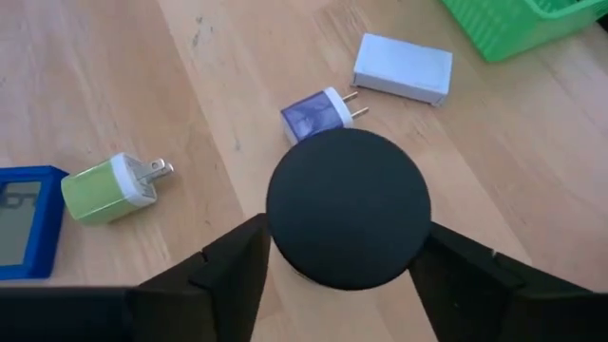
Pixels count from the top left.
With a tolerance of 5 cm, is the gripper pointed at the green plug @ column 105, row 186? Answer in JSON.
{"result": false}
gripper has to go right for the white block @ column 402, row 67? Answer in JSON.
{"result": true}
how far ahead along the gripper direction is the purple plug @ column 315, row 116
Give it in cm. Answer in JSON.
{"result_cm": 7.8}
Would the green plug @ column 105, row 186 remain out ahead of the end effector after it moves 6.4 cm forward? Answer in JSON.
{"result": false}
